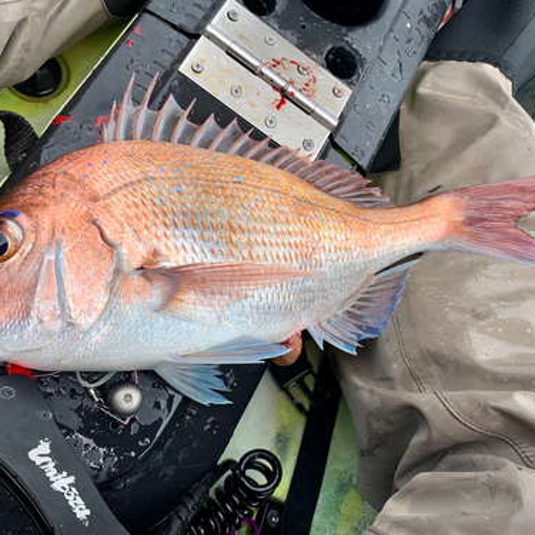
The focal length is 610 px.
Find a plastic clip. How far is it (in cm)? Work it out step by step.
Pixel: (298, 383)
Endpoints: (287, 365), (318, 408)
Span in pixels = √((318 − 287)² + (408 − 365)²) = 53 px
Actual span ≈ 4.0 cm
Depth = focal length × actual span ÷ span in pixels = 610 × 4.0 ÷ 53 = 46.0 cm
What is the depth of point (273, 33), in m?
0.398
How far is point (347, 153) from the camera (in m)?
0.404
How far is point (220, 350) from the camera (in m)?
0.314
